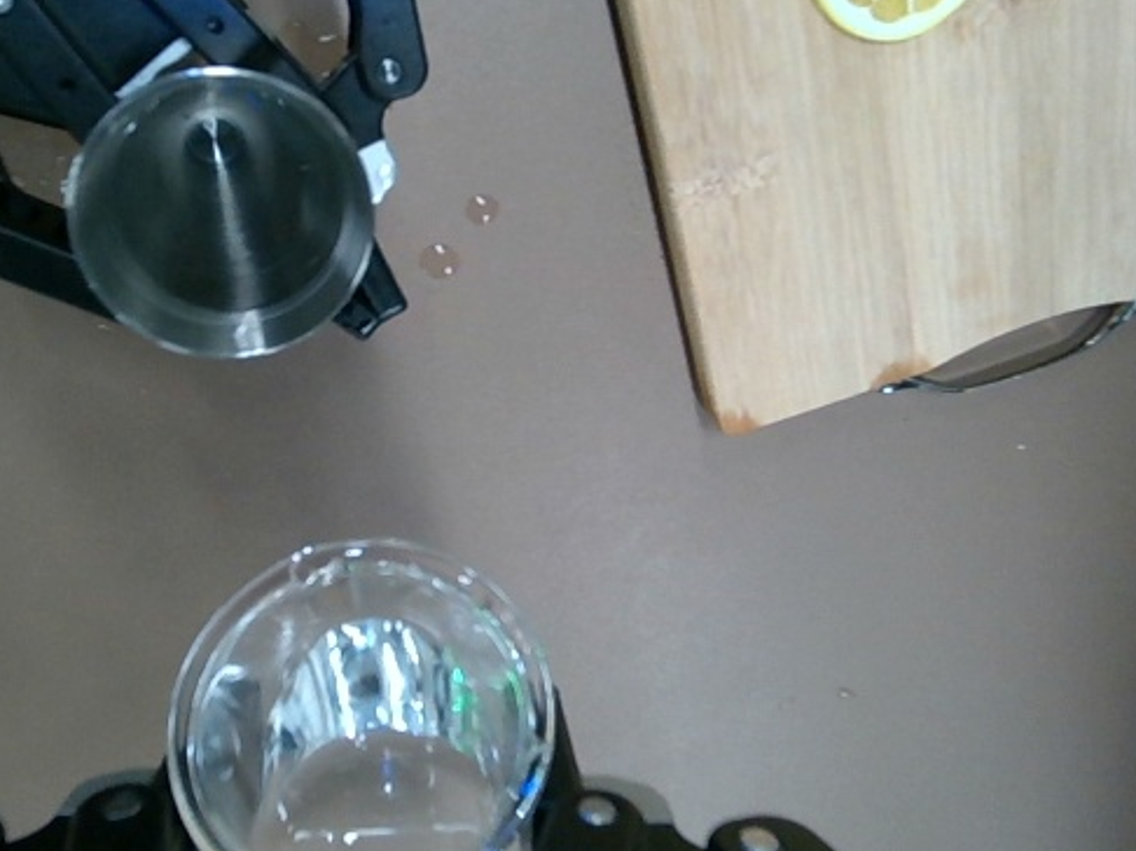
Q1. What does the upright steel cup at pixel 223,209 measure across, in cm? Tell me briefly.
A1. In reality, the upright steel cup at pixel 223,209 is 4.6cm wide.

